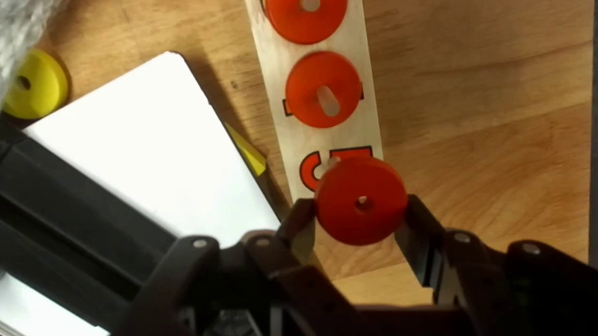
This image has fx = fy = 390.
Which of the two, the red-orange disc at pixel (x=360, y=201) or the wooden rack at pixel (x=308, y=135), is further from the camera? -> The wooden rack.
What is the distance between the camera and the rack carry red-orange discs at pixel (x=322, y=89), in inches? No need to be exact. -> 7 inches.
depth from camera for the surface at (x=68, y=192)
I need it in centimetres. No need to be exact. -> 18 centimetres.
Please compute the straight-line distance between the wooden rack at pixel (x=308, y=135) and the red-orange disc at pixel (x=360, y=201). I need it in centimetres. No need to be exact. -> 6 centimetres.
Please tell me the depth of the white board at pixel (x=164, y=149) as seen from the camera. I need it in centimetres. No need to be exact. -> 19 centimetres.
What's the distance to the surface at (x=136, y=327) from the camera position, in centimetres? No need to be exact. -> 9 centimetres.
